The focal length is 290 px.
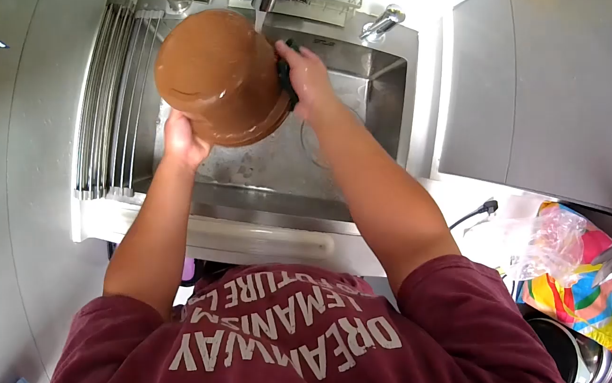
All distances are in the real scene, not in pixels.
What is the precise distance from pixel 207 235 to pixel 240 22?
1.246ft

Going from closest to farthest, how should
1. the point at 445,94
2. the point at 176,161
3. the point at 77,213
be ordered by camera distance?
1. the point at 176,161
2. the point at 77,213
3. the point at 445,94

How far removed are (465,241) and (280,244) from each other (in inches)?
17.01

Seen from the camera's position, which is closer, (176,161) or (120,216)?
(176,161)

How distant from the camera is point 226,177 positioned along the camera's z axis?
0.716 m

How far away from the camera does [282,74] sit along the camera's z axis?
1.160 ft

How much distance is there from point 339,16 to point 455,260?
1.492 ft

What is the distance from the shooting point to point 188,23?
28.2 cm

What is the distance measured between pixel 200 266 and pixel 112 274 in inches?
14.84

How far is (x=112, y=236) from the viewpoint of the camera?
45.4 centimetres

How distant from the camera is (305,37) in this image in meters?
0.679

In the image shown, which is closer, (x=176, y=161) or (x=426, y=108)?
(x=176, y=161)

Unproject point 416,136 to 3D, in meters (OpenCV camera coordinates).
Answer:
(0.223, -0.107, 0.547)

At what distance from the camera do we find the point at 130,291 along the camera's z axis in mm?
282

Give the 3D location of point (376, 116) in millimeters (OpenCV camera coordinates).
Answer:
(178, -186, 695)

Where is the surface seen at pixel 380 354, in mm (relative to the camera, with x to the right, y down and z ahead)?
(57, 121, 187)

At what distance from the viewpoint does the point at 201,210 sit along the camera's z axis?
619mm

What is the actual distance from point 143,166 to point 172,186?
0.307 meters

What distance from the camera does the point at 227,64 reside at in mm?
282

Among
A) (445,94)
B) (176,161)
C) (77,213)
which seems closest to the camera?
(176,161)

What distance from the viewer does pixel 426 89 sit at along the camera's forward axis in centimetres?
53.6

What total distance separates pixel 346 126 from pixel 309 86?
0.072 metres
